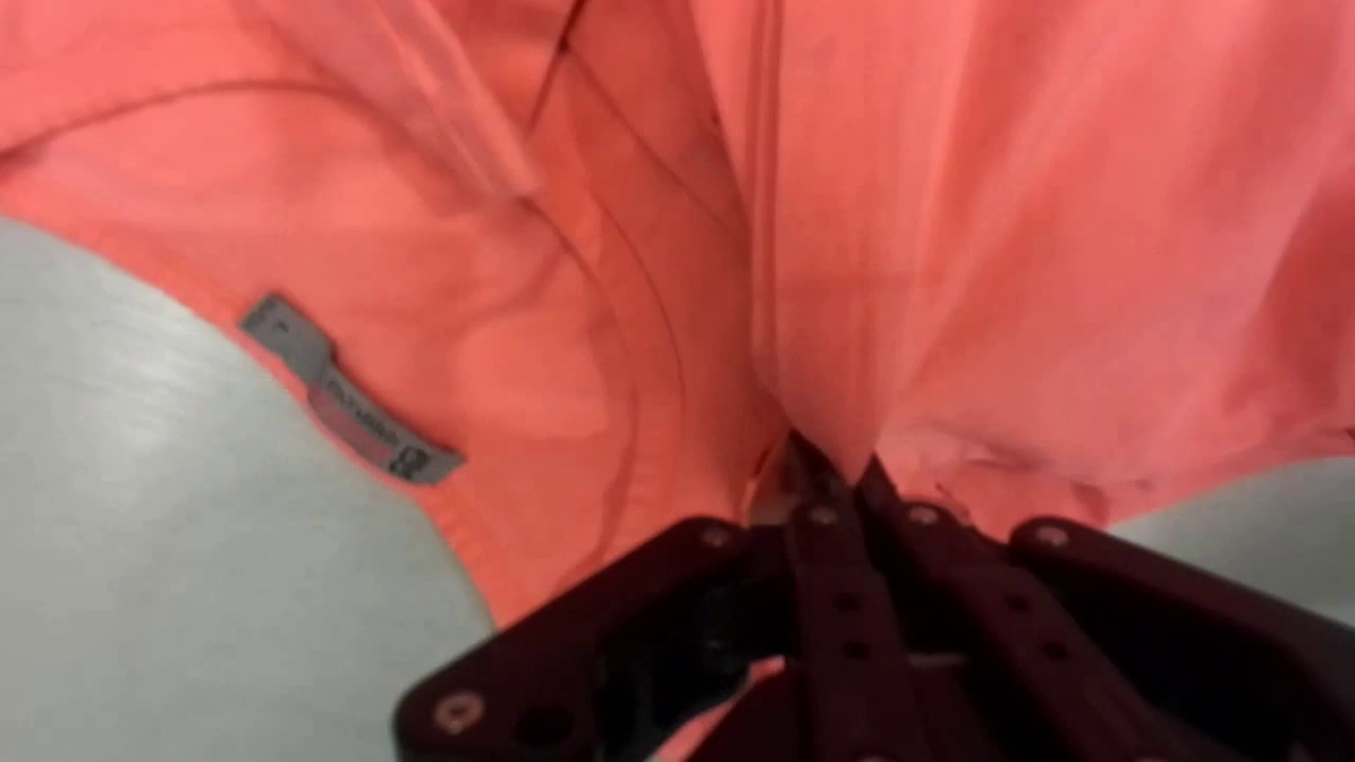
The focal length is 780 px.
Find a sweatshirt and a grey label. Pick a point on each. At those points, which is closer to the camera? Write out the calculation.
Sweatshirt: pixel (836, 318), depth: about 15.3 cm
Grey label: pixel (364, 423), depth: about 20.0 cm
Depths: 15.3 < 20.0
Closer to the camera: sweatshirt
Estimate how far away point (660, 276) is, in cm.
19.5
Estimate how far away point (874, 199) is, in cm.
15.0
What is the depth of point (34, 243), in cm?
18.3
